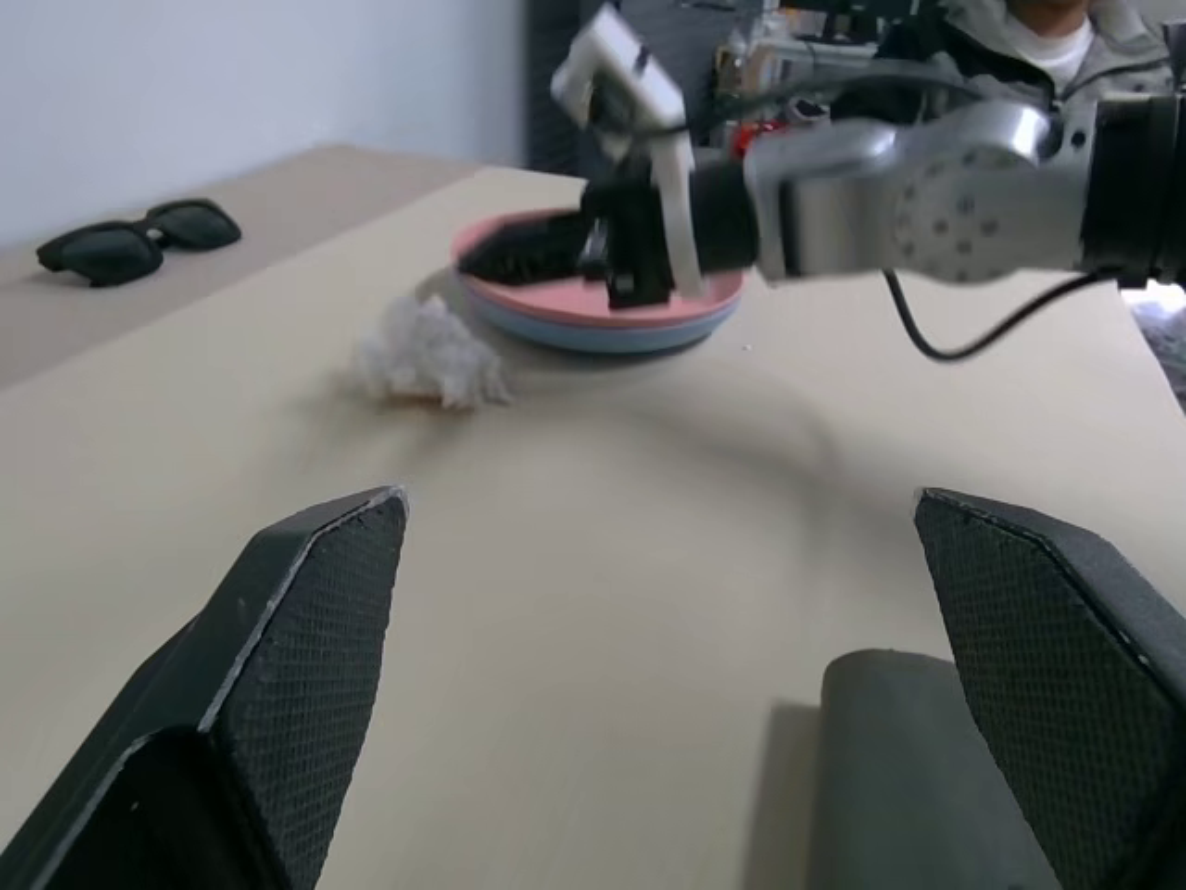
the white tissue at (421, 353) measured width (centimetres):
7
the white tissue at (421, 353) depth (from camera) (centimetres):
37
